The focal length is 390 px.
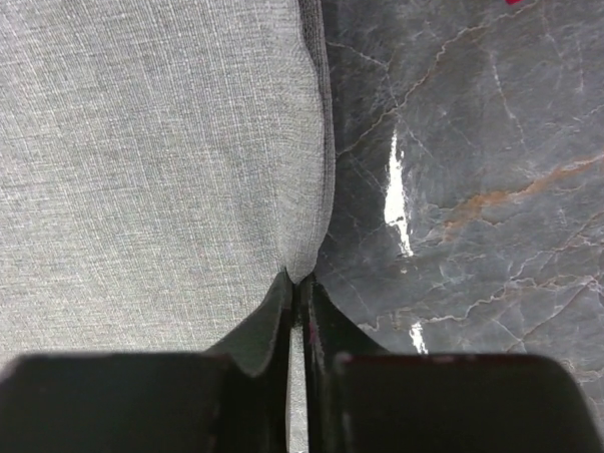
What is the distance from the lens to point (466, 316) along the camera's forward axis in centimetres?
15.4

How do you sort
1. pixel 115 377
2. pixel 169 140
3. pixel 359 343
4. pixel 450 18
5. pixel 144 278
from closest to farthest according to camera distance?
1. pixel 115 377
2. pixel 359 343
3. pixel 450 18
4. pixel 169 140
5. pixel 144 278

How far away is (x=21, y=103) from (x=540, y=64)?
165mm

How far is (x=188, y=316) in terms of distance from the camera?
0.541ft

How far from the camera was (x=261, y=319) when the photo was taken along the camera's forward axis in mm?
98

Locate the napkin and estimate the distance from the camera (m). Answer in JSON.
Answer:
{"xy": [135, 135], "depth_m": 0.132}

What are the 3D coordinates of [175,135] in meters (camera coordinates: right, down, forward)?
(-0.042, -0.030, 0.131)

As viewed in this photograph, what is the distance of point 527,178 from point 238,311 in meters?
0.117

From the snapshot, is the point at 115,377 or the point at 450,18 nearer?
the point at 115,377

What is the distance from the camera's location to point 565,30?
0.109 m

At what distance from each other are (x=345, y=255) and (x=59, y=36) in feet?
0.385

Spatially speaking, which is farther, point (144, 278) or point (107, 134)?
point (144, 278)

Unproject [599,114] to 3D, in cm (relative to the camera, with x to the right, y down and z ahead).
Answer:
(9.0, -3.4, 11.7)

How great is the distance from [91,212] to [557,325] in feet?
0.607

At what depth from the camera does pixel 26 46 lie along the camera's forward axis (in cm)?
12.2

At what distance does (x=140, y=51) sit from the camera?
0.120m

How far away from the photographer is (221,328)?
0.166 m

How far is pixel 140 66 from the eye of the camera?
0.122m
